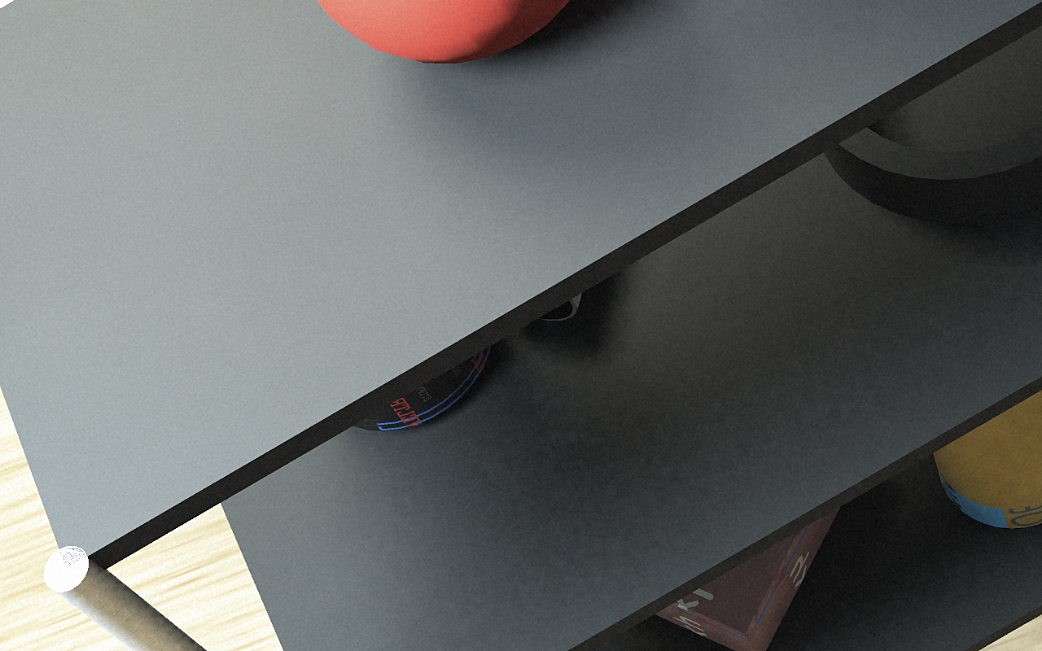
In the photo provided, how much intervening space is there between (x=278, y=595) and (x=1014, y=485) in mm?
252

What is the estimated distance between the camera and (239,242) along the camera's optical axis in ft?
1.490

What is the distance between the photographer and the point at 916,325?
0.575 meters

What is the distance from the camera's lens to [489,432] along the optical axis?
600 mm

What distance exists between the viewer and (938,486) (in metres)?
0.723

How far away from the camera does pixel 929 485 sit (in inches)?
28.50

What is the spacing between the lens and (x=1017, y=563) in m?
0.700

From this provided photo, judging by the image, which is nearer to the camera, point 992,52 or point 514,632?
point 992,52

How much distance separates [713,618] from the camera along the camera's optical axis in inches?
27.32

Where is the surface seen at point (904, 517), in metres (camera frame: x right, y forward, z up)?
(0.139, 0.720, -0.070)

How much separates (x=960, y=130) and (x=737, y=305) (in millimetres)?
87

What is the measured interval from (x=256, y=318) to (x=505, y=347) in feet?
0.587

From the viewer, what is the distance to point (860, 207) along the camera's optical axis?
600 millimetres

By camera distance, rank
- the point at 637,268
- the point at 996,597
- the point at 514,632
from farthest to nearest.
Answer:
the point at 996,597, the point at 637,268, the point at 514,632

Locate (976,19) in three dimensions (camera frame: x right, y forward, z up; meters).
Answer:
(0.097, 0.425, 0.065)

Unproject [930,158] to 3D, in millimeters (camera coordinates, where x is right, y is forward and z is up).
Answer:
(118, 573, 48)

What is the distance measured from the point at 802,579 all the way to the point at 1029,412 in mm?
126

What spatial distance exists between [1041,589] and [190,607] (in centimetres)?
33.2

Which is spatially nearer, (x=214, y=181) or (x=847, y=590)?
(x=214, y=181)

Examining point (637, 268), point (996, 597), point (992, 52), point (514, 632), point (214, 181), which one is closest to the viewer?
point (992, 52)

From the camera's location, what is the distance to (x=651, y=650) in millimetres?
724

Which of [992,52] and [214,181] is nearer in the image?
[992,52]
